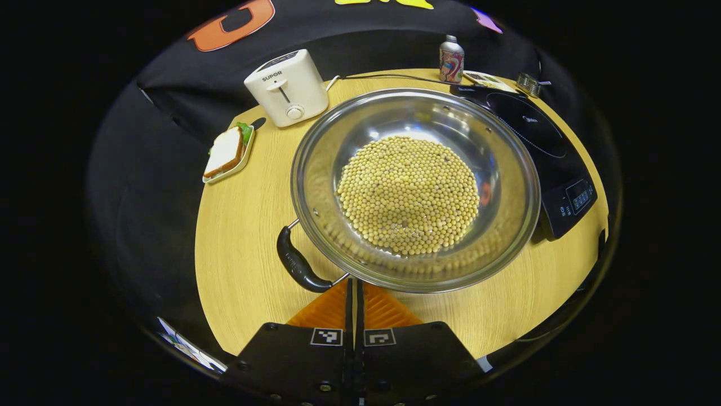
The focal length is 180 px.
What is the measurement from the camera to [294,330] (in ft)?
0.210

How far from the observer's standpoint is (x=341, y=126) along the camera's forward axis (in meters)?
0.219

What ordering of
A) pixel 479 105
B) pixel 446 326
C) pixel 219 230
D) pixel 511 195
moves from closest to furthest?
pixel 446 326 < pixel 511 195 < pixel 479 105 < pixel 219 230

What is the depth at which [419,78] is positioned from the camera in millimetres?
345

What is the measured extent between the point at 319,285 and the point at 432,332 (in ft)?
0.360

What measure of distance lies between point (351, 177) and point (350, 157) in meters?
0.036

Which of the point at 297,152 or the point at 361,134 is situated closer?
the point at 297,152

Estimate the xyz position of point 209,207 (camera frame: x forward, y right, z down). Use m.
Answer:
(0.287, -0.318, 0.003)

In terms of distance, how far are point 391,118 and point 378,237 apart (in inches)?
7.41

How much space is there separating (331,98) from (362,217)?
0.347 metres

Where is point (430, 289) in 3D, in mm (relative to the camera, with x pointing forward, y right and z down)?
(119, 55, 73)

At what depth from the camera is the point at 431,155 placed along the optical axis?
0.231 meters

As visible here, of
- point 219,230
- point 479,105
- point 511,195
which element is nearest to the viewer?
point 511,195

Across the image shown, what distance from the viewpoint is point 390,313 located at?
0.300 ft

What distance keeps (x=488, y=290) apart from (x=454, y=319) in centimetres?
5.6

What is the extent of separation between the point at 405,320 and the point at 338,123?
0.806 feet

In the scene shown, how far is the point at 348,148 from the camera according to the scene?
0.790ft

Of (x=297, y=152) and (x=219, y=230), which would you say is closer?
(x=297, y=152)

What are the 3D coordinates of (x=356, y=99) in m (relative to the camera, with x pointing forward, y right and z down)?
(0.206, -0.004, -0.165)

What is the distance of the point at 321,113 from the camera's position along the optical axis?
12.83 inches

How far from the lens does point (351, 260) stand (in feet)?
0.469

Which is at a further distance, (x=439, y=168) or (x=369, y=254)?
(x=439, y=168)

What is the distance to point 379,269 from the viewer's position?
143 mm
